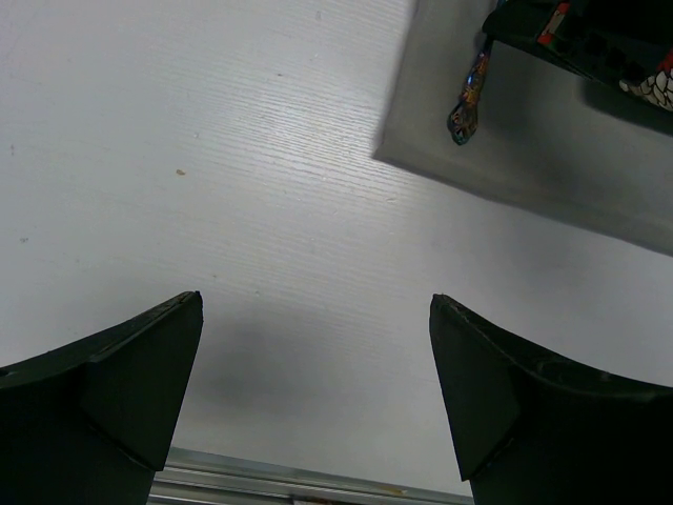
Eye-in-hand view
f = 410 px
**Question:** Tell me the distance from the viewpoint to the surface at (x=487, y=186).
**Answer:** I'd estimate 32.1 cm.

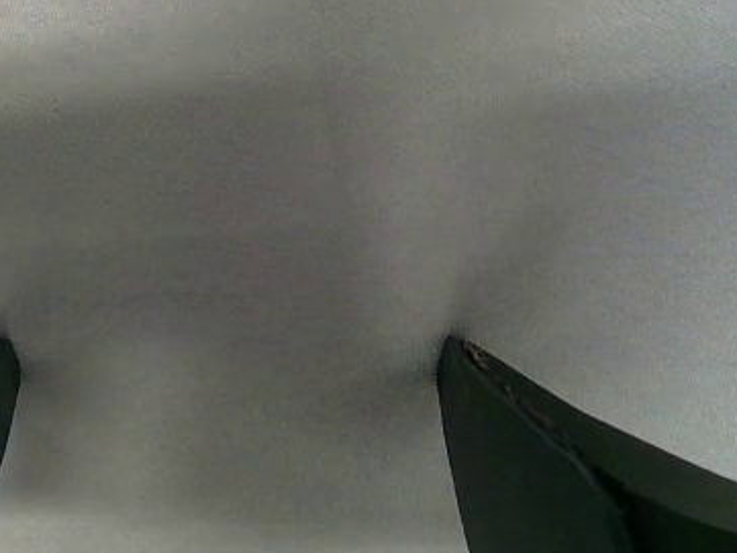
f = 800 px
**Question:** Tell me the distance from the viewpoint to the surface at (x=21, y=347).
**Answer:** I'd estimate 14.3 cm.

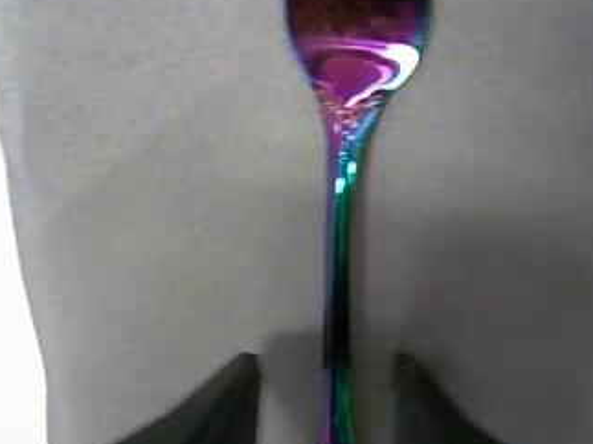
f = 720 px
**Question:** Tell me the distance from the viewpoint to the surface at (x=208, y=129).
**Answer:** I'd estimate 14.8 cm.

